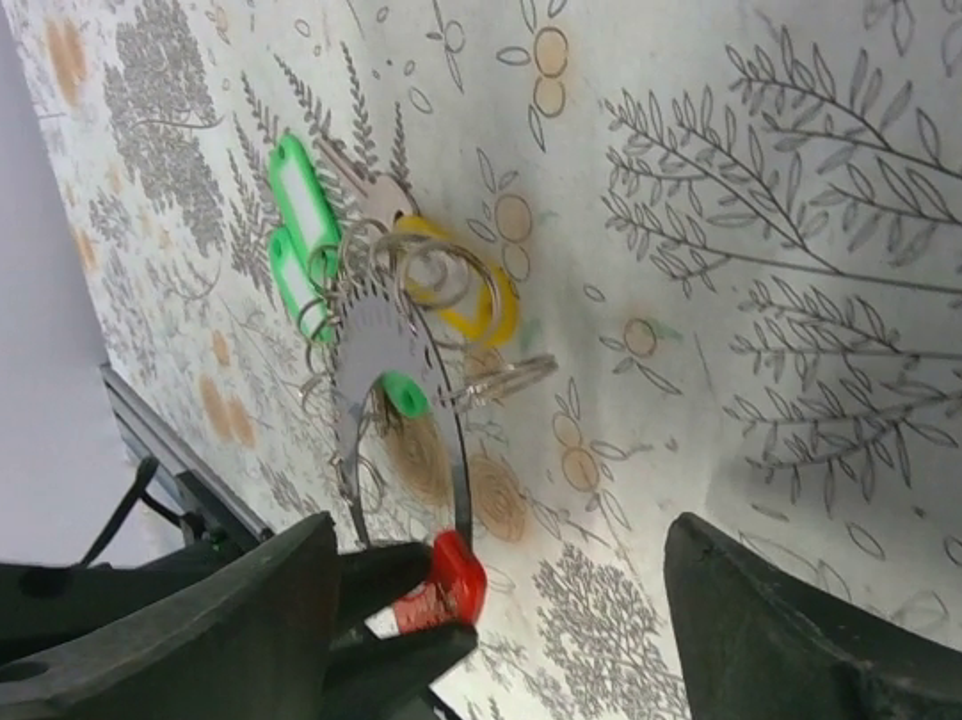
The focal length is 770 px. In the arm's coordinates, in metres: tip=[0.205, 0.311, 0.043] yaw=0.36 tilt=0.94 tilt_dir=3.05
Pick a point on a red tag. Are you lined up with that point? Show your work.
Red tag: at (448, 600)
Going straight down, the gripper lands at: (636, 463)
Offset right in the image ~ -0.014 m
Offset up in the image ~ -0.026 m
Image right, in the arm's axes = (cos(yaw), sin(yaw)) = (cos(0.36), sin(0.36)) = (0.936, 0.352)
Image up, in the arm's axes = (-sin(yaw), cos(yaw)) = (-0.352, 0.936)
Move = offset right * image right + offset up * image up = -0.014 * (0.936, 0.352) + (-0.026) * (-0.352, 0.936) = (-0.004, -0.029) m
Goal = tip + move = (0.205, 0.311) + (-0.004, -0.029) = (0.201, 0.282) m
Distance to move = sqrt((-0.004)**2 + (-0.029)**2) = 0.029 m
Lined up (within 0.02 m)? 0.029 >= 0.02, so no
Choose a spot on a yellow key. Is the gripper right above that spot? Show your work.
Yellow key: at (484, 329)
Going straight down, the gripper lands at: (636, 463)
Offset right in the image ~ -0.049 m
Offset up in the image ~ 0.017 m
Image right, in the arm's axes = (cos(yaw), sin(yaw)) = (cos(0.36), sin(0.36)) = (0.936, 0.352)
Image up, in the arm's axes = (-sin(yaw), cos(yaw)) = (-0.352, 0.936)
Move = offset right * image right + offset up * image up = -0.049 * (0.936, 0.352) + 0.017 * (-0.352, 0.936) = (-0.052, -0.001) m
Goal = tip + move = (0.205, 0.311) + (-0.052, -0.001) = (0.153, 0.310) m
Distance to move = sqrt((-0.052)**2 + (-0.001)**2) = 0.052 m
Lined up (within 0.02 m)? 0.052 >= 0.02, so no
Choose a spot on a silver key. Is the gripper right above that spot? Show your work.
Silver key: at (384, 203)
Going straight down, the gripper lands at: (636, 463)
Offset right in the image ~ -0.096 m
Offset up in the image ~ 0.040 m
Image right, in the arm's axes = (cos(yaw), sin(yaw)) = (cos(0.36), sin(0.36)) = (0.936, 0.352)
Image up, in the arm's axes = (-sin(yaw), cos(yaw)) = (-0.352, 0.936)
Move = offset right * image right + offset up * image up = -0.096 * (0.936, 0.352) + 0.040 * (-0.352, 0.936) = (-0.104, 0.004) m
Goal = tip + move = (0.205, 0.311) + (-0.104, 0.004) = (0.101, 0.315) m
Distance to move = sqrt((-0.104)**2 + 0.004**2) = 0.104 m
Lined up (within 0.02 m)? 0.104 >= 0.02, so no
